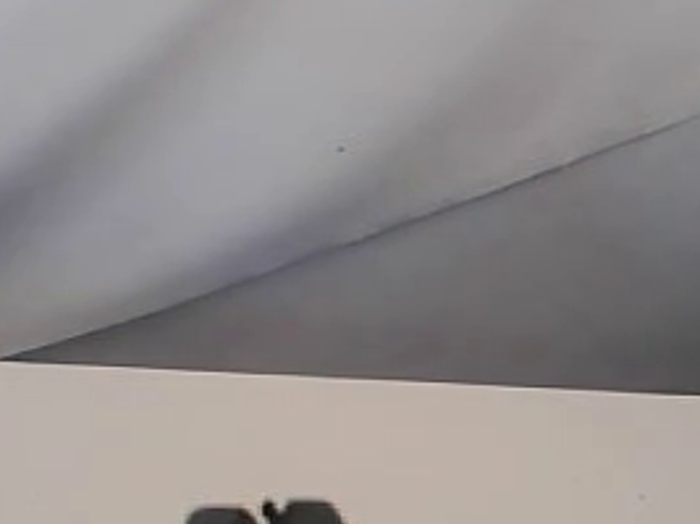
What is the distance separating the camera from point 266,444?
638mm

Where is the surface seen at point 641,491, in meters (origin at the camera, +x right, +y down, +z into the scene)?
(0.141, 0.112, 0.642)

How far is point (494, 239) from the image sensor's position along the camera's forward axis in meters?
1.007

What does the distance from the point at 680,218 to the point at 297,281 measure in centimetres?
30.0

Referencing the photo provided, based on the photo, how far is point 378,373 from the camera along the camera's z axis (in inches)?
40.77

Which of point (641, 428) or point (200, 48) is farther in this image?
point (200, 48)

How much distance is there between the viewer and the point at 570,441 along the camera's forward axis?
2.250 ft

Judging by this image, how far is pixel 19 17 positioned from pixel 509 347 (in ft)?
1.505

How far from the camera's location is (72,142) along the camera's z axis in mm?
915

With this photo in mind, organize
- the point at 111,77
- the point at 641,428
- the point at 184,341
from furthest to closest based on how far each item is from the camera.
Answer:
the point at 184,341
the point at 111,77
the point at 641,428

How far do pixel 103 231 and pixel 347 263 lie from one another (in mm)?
188

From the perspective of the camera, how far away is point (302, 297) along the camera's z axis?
99.7 centimetres

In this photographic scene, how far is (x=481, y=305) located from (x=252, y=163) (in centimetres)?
22.0

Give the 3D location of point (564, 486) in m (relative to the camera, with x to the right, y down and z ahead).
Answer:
(0.104, 0.110, 0.637)

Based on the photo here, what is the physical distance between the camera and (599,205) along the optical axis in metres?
1.012

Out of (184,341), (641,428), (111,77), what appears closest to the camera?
(641,428)

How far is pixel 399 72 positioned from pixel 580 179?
16.8 centimetres

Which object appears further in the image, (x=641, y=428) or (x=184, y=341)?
(x=184, y=341)

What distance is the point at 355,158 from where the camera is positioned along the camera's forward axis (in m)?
0.961

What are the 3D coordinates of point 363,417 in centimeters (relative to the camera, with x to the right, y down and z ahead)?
(0.7, 8.3, 68.1)

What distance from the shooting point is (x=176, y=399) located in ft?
2.207

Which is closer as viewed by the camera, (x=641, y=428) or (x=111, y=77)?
(x=641, y=428)

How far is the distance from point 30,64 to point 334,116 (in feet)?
0.723
